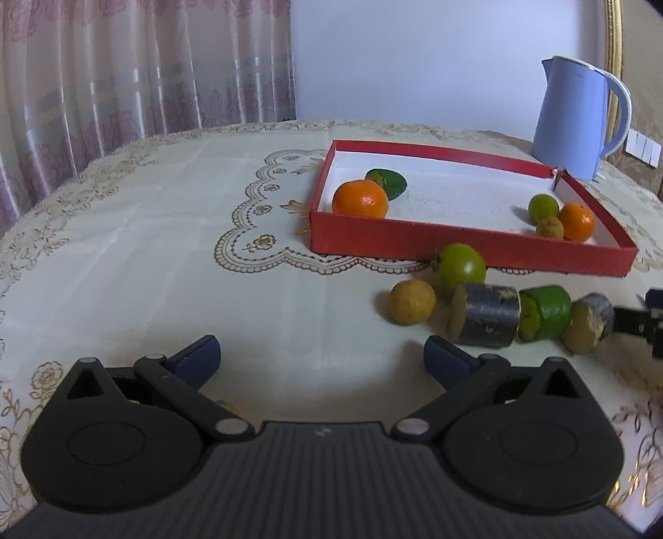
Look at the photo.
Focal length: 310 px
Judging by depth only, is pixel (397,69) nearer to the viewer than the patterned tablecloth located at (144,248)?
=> no
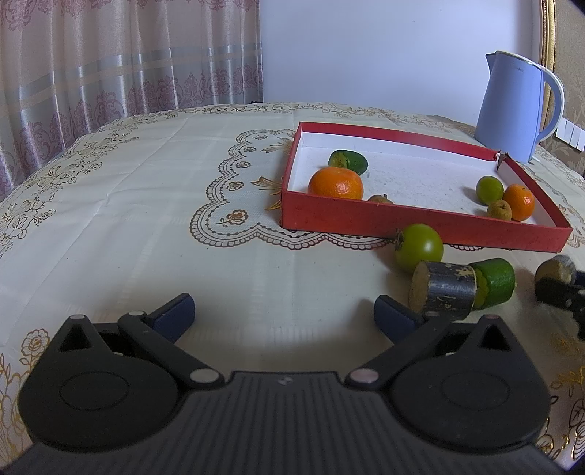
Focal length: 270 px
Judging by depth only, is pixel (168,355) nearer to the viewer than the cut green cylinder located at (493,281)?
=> yes
